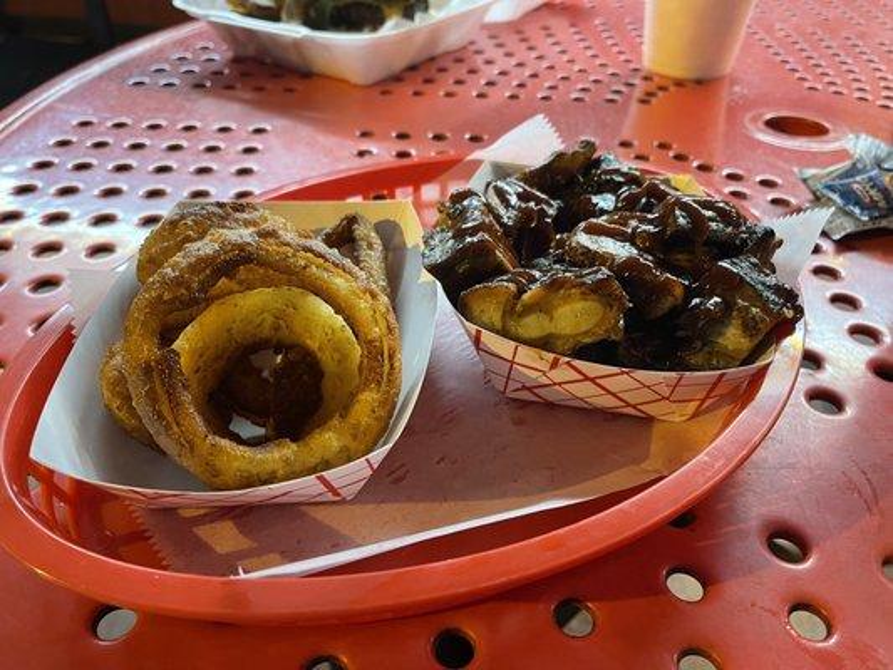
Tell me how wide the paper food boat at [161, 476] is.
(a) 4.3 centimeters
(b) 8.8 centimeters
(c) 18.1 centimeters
b
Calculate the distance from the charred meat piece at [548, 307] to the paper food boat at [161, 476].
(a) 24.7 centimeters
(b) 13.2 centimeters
b
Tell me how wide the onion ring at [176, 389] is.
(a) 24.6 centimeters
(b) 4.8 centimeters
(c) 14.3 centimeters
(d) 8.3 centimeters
d
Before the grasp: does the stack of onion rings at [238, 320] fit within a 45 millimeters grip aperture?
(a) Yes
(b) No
b
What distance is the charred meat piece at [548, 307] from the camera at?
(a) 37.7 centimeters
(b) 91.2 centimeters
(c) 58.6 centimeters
a
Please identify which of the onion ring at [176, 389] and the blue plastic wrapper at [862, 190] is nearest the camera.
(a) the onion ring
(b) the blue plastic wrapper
a
